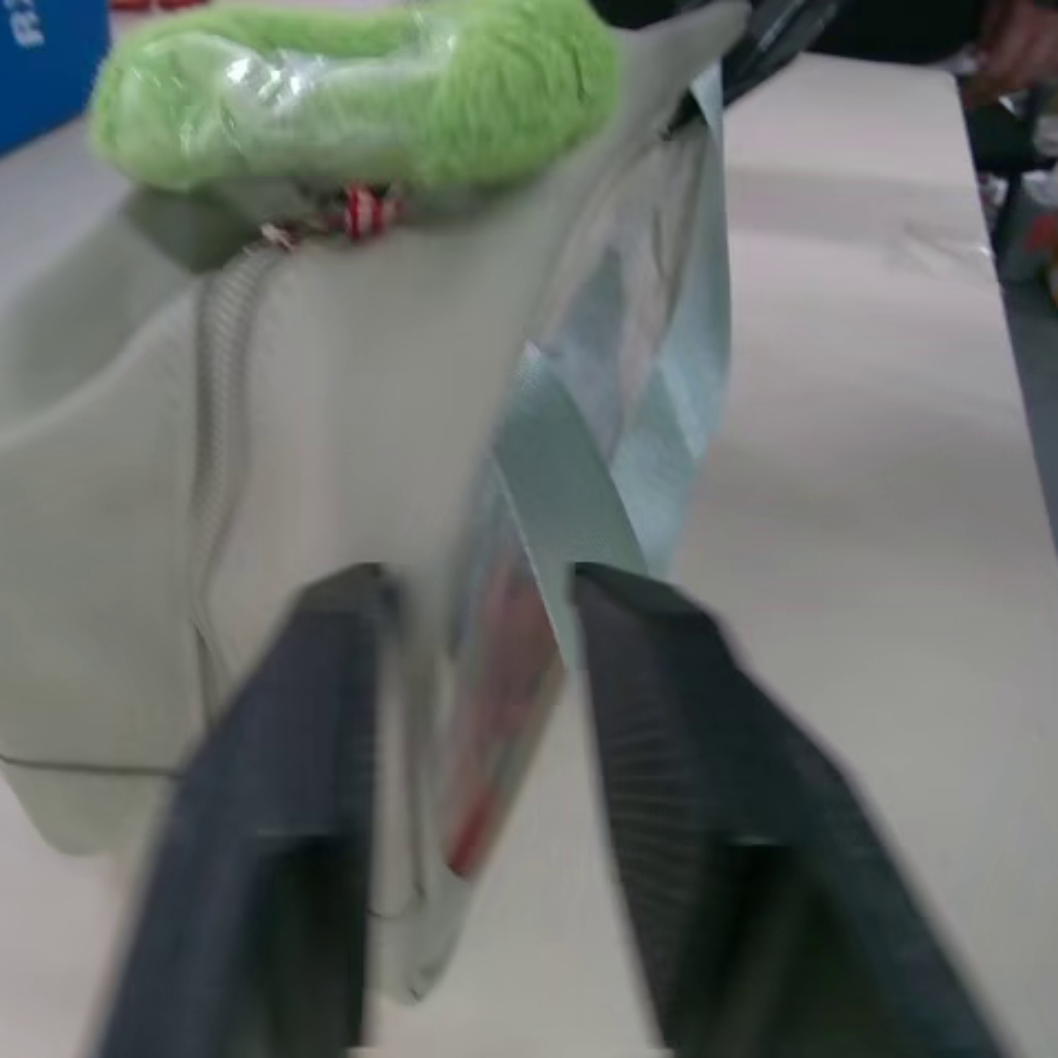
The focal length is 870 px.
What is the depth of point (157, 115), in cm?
12.4
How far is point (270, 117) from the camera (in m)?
0.120
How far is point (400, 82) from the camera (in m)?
0.120
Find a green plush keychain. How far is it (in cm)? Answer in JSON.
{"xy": [450, 93], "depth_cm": 12.0}
